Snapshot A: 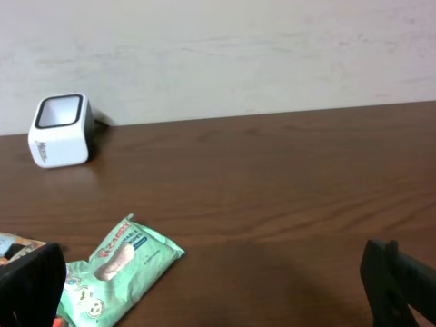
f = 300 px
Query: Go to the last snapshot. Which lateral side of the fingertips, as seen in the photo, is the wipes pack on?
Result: Left
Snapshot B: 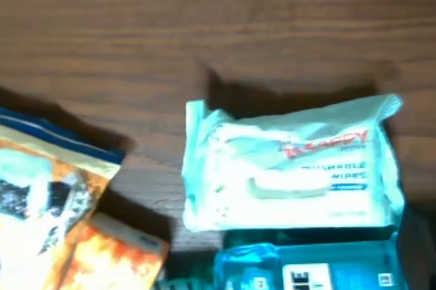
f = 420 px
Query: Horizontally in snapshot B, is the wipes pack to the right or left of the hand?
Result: Right
